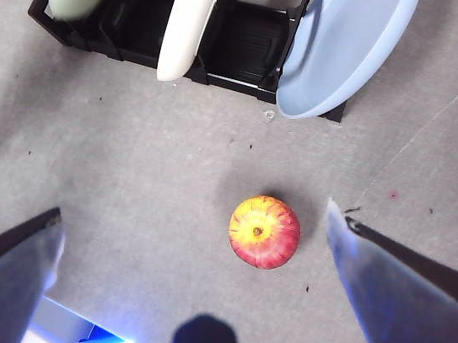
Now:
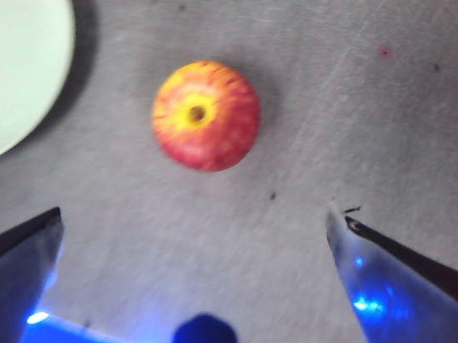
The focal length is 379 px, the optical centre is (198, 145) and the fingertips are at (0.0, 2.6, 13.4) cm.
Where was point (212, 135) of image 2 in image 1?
[267, 247]
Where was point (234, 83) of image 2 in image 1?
[283, 215]
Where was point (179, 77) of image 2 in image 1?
[247, 206]
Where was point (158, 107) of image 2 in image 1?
[233, 223]
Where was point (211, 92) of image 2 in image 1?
[267, 220]
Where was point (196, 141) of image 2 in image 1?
[256, 249]
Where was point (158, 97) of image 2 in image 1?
[233, 216]
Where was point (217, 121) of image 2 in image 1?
[270, 238]
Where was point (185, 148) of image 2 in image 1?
[249, 253]
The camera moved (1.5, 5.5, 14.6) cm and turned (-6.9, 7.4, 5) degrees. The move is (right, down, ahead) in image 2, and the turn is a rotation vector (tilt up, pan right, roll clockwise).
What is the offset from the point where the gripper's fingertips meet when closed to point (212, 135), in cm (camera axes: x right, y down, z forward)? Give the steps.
Same point in image 1: (267, 247)
Lens distortion: small
Corrected for the turn = (267, 247) rotated by (6.9, -7.4, -5) degrees = (223, 194)
Disparity in y = 194 - 135 = 59 px
Pixels from centre = 194 - 145 = 49 px
Depth = (focal length * move down - pixels from centre * move ahead) / disparity = (379 * 5.5 - 49 * 14.6) / 59 = (2084.5 - 715.4) / 59 = 1369.1 / 59 = 23.2 cm
Right of the camera = (x - centre x) * depth / focal length = (212 - 198) * 23.2 / 379 = 0.9 cm
Down from the camera = (y - centre y) * depth / focal length = (135 - 145) * 23.2 / 379 = -0.6 cm
From the fingertips = (right, down, depth) - fingertips = (0.9, -0.6, 23.2) - (0.0, 2.6, 13.4) = (0.9, -3.2, 9.8) cm
Between the fingers? no
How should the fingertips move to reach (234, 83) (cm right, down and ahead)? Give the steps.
Same point in image 1: (283, 215)
Lens distortion: small
Corrected for the turn = (283, 215) rotated by (6.9, -7.4, -5) degrees = (236, 162)
Disparity in y = 162 - 83 = 79 px
Pixels from centre = 162 - 145 = 17 px
Depth = (focal length * move down - pixels from centre * move ahead) / disparity = (379 * 5.5 - 17 * 14.6) / 79 = (2084.5 - 248.2) / 79 = 1836.3 / 79 = 23.2 cm
Right of the camera = (x - centre x) * depth / focal length = (234 - 198) * 23.2 / 379 = 2.2 cm
Down from the camera = (y - centre y) * depth / focal length = (83 - 145) * 23.2 / 379 = -3.8 cm
From the fingertips = (right, down, depth) - fingertips = (2.2, -3.8, 23.2) - (0.0, 2.6, 13.4) = (2.2, -6.4, 9.8) cm
Between the fingers? no
